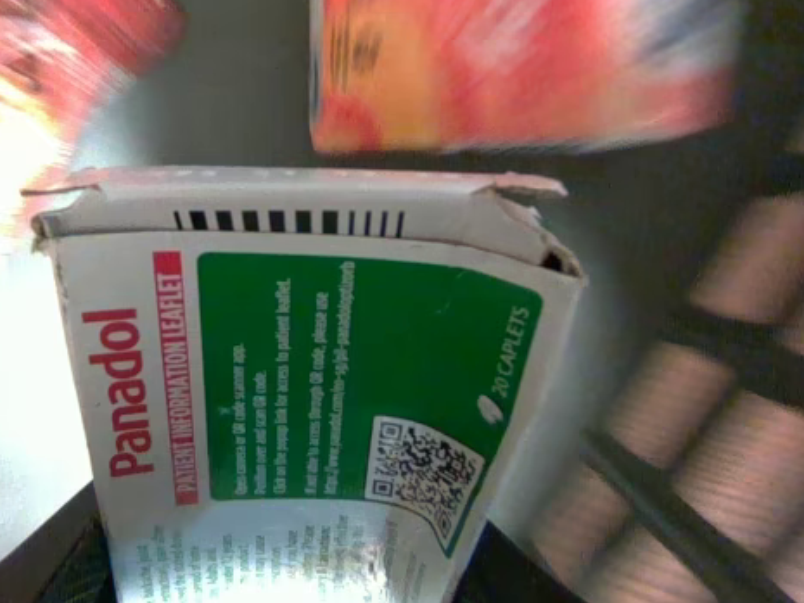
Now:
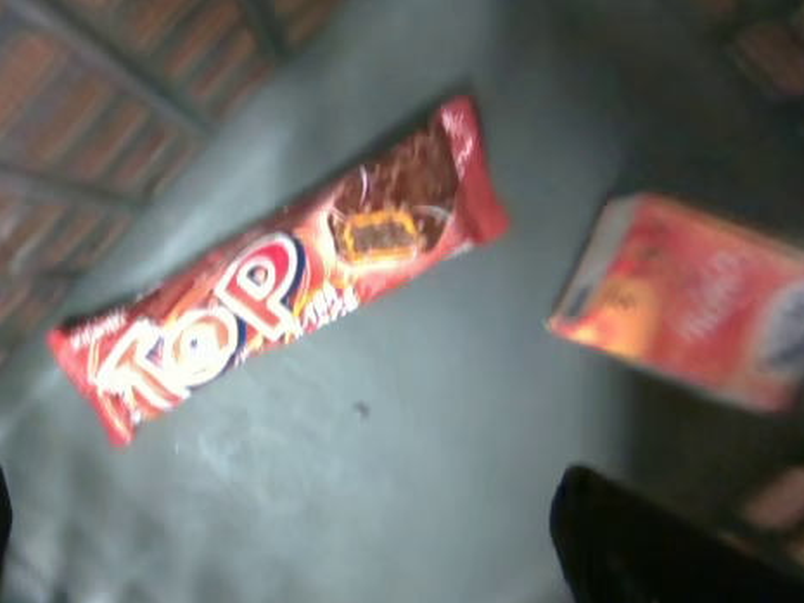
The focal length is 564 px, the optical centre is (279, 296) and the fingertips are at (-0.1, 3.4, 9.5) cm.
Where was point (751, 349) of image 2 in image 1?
[612, 37]
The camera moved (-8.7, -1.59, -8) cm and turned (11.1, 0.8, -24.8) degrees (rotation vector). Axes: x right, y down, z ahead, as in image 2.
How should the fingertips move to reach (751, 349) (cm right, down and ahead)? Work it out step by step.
Match in image 1: (612, 37)
Lens distortion: small
Without the rotation = (612, 37) rotated by (-11.1, -0.8, 24.8) degrees = (639, 308)
Parallax in x = 639 - 751 = -112 px
Pixels from centre = 639 - 279 = 360 px
Depth = (focal length × move right - pixels from centre × move ahead) / parallax = (564 × (-8.7) - 360 × (-8)) / (-112) = (-4906.8 - (-2880)) / (-112) = -2026.8 / (-112) = 18.1 cm
Right of the camera ≈ 15.4 cm
Down from the camera ≈ 1.8 cm
From the fingertips = (right, down, depth) - fingertips = (15.4, 1.8, 18.1) - (-0.1, 3.4, 9.5) = (15.5, -1.6, 8.6) cm
Would the fingertips close on that exact spot? no
